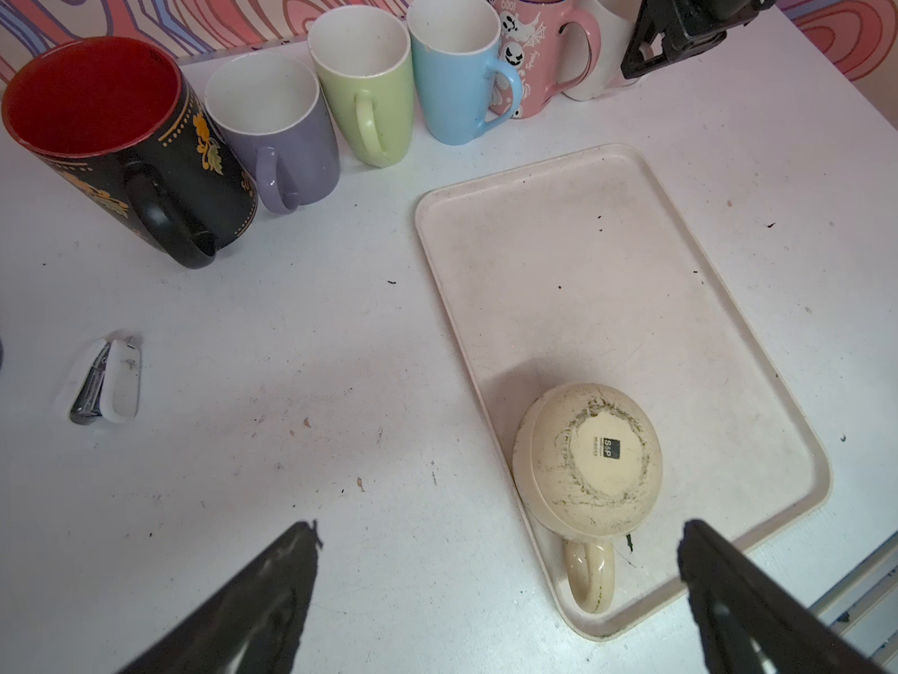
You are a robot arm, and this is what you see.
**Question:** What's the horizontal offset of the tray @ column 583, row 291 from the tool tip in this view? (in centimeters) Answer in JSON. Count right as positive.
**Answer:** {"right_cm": 8.7}

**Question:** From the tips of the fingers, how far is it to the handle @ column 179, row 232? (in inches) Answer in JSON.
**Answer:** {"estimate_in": 11.5}

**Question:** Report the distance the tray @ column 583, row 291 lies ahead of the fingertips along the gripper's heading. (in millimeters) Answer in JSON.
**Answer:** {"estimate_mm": 284}

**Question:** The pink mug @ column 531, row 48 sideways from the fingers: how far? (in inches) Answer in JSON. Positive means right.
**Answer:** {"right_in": 1.4}

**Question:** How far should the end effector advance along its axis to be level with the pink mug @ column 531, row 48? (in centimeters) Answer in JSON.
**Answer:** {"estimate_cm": 37.6}

